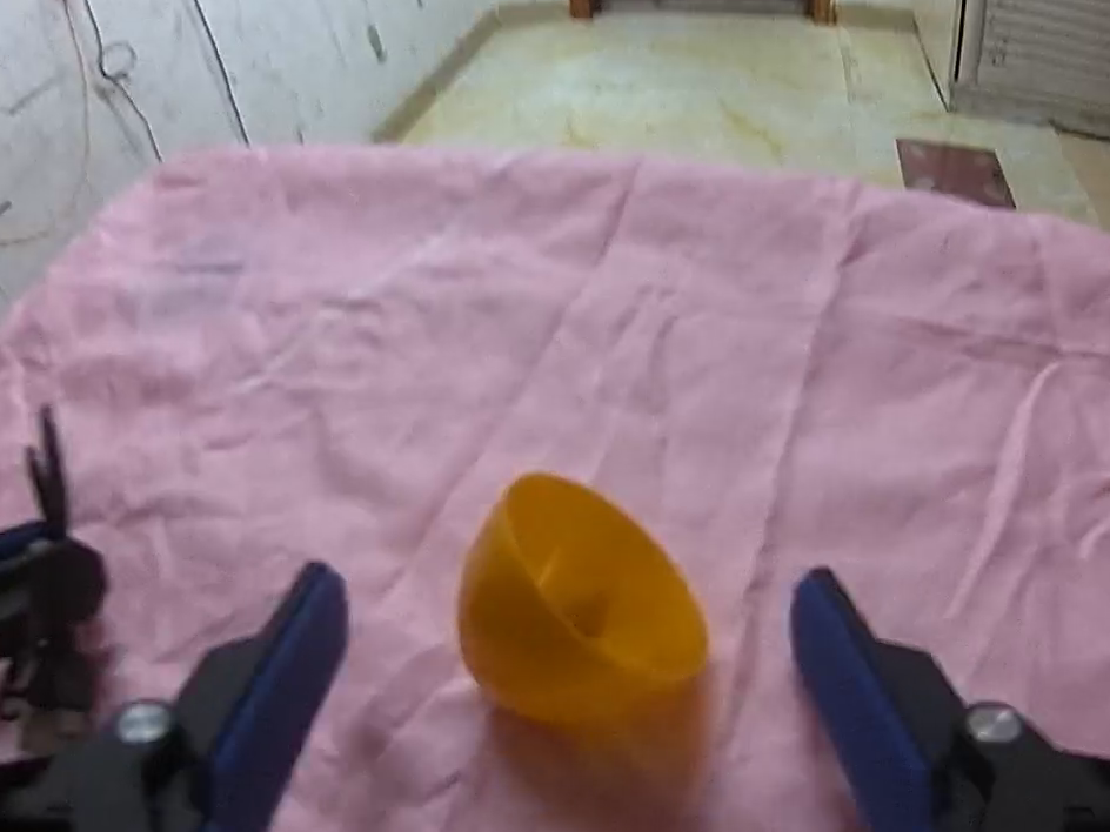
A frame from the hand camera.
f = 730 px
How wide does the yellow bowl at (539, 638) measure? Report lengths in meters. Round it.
Roughly 0.04 meters.

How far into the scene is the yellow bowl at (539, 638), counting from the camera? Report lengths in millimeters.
Roughly 99 millimeters.

